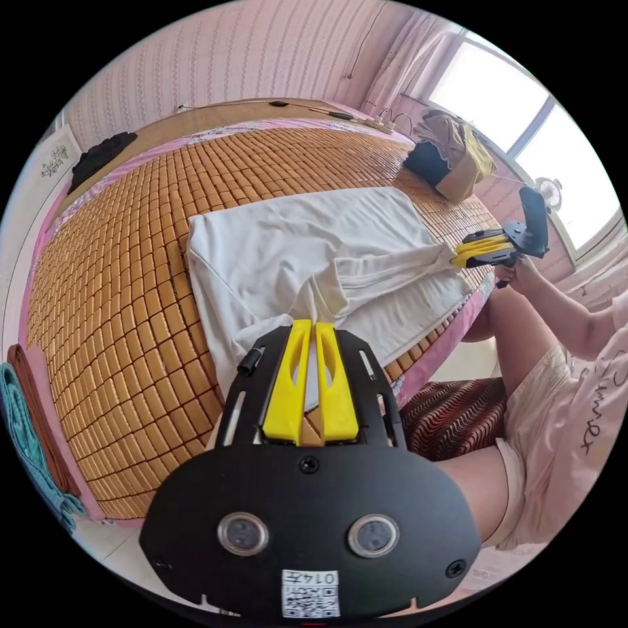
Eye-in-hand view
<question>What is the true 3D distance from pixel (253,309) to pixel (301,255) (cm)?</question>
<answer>12.0 cm</answer>
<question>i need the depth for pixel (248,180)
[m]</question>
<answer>0.340 m</answer>
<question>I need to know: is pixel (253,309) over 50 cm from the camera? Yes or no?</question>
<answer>no</answer>
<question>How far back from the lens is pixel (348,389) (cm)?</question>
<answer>7.6 cm</answer>
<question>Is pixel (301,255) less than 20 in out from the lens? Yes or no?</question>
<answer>yes</answer>
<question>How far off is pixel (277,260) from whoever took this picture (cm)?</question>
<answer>27.4 cm</answer>
